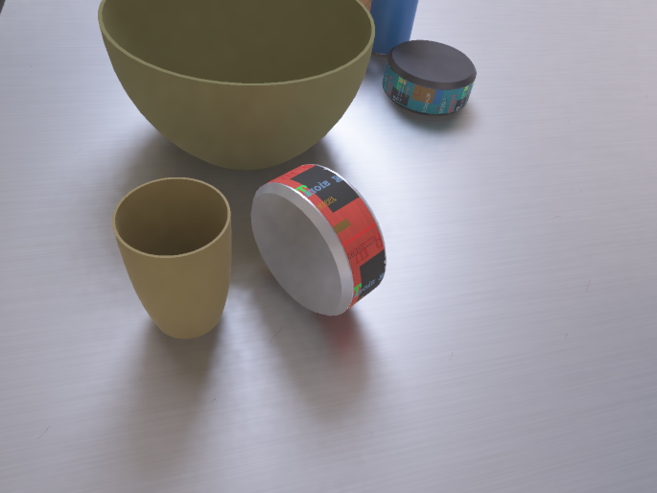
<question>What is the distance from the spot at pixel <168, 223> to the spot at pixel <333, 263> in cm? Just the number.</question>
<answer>9.7</answer>
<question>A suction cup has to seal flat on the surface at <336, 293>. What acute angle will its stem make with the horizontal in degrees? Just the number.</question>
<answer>0</answer>
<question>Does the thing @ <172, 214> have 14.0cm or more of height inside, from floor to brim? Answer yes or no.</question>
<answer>No</answer>
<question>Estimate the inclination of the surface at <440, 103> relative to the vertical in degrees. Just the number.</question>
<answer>0</answer>
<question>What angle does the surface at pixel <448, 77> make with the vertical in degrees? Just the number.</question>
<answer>90</answer>
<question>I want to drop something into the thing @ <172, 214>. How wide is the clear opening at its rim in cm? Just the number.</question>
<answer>5.2</answer>
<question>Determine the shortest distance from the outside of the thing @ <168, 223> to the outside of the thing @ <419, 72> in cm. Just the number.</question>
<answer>25.2</answer>
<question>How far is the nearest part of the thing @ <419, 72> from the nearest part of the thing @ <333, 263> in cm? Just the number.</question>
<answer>19.3</answer>
